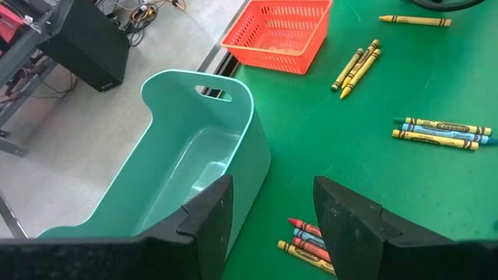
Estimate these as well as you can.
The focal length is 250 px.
What planar move lines the claw up with the yellow crayon at pixel (289, 248), no forward motion?
1: left 3.3 cm and down 15.2 cm
2: right 3.3 cm and down 15.2 cm
3: right 3.3 cm and up 15.2 cm
4: left 3.3 cm and up 15.2 cm
Answer: 2: right 3.3 cm and down 15.2 cm
how far do I still have to push forward to be even with the yellow crayon at pixel (289, 248)
1: 6.7 cm
2: 12.7 cm
Answer: 2: 12.7 cm
How far forward until the jaws are level with the orange basket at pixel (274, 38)?
1: 70.3 cm
2: 22.0 cm
3: 39.3 cm
Answer: 3: 39.3 cm
Report fingertip-to-blue crayon at pixel (483, 139) range.
1: 47.5 cm
2: 27.5 cm
Answer: 2: 27.5 cm
Which direction and how far sideways to align the fingertips with the teal bin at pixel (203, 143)?
1: left 8.6 cm
2: right 8.6 cm
Answer: 1: left 8.6 cm
